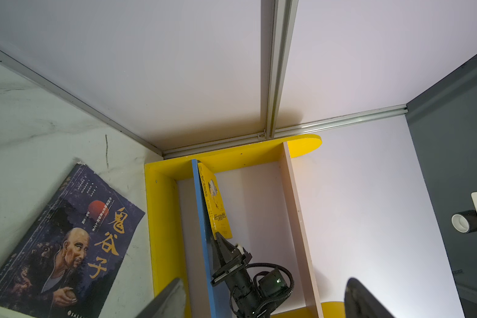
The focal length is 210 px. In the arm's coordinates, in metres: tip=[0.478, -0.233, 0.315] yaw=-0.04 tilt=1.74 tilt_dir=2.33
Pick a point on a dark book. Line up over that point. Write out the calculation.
Dark book: at (53, 282)
Spot straight below the gripper: left of the image
Offset right in the image: about -0.050 m, after correcting for the viewing angle (in raw pixels, the point is right of the landing spot)
Offset up in the image: about 0.198 m
Image right, in the arm's axes = (cos(yaw), sin(yaw)) = (cos(-0.04), sin(-0.04)) = (0.999, -0.040)
Image up, in the arm's axes = (-sin(yaw), cos(yaw)) = (0.040, 0.999)
Move = offset right * image right + offset up * image up = -0.050 * (0.999, -0.040) + 0.198 * (0.040, 0.999) = (-0.042, 0.200) m
New position = tip + move = (0.478, -0.233) + (-0.042, 0.200) = (0.436, -0.033) m
Length of the move = sqrt((-0.042)^2 + 0.200^2) = 0.204 m
Lined up already (within 0.02 m)? 0.204 >= 0.02, so no
